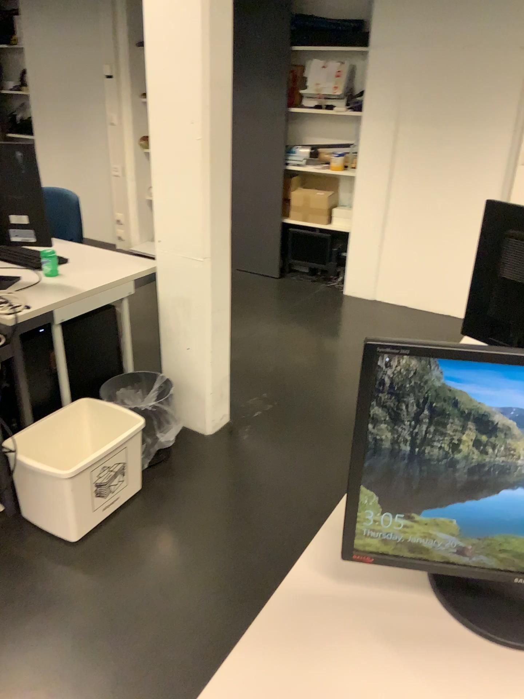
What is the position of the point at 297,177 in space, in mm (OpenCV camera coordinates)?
(281, -1259, 4461)

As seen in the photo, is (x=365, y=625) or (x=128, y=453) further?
(x=128, y=453)

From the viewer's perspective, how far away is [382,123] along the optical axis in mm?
3818

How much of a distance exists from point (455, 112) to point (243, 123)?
62.4 inches

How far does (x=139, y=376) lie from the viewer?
2484 millimetres

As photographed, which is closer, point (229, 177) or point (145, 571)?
point (145, 571)

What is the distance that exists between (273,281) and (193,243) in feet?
7.86

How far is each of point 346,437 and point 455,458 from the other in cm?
185

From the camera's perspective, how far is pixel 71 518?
1950mm

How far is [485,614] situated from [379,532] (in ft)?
0.68

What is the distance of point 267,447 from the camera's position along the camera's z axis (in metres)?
2.55

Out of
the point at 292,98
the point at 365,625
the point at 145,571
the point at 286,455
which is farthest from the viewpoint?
the point at 292,98

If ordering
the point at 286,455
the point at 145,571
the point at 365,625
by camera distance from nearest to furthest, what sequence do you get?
the point at 365,625, the point at 145,571, the point at 286,455

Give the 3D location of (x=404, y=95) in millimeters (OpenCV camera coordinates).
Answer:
(911, -1567, 3705)

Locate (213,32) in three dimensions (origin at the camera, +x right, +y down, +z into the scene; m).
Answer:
(-0.17, -1.07, 2.01)

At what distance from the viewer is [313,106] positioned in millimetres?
4207

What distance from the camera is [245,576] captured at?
188 cm

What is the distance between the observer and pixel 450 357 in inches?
30.2

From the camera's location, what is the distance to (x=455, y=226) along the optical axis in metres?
3.83

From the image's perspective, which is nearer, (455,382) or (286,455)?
(455,382)

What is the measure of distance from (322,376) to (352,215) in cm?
152

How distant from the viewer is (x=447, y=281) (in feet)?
13.1

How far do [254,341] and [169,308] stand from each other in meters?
1.21
